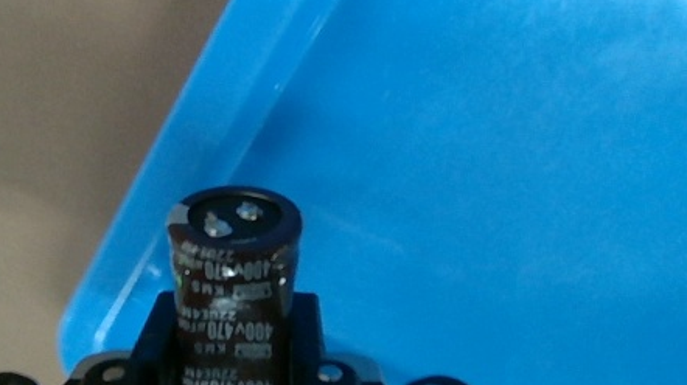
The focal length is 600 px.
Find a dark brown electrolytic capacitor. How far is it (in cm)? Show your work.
Position in the image: (235, 269)
Endpoints: (177, 326), (286, 326)
Size in the image = 286 - 177 = 109 px
Actual size: about 2.4 cm
Depth = focal length * actual size / size in the image = 600 * 2.4 / 109 = 13.2 cm
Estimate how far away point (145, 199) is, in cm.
15.2
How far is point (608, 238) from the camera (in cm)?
17.7
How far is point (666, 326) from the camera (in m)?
0.19
